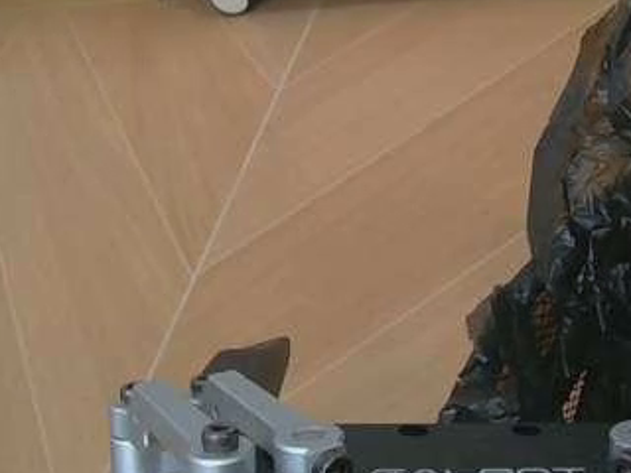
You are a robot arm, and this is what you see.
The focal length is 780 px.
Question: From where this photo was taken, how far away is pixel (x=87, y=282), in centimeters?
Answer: I'd say 66.8 cm.

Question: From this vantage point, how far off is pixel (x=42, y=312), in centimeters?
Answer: Roughly 66.8 cm.

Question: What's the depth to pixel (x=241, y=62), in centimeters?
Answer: Roughly 76.8 cm.

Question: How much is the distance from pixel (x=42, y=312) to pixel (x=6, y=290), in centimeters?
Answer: Close to 5.2 cm.

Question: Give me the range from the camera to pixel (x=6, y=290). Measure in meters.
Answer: 0.698 m or so.

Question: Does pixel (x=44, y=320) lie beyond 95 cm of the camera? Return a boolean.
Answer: False

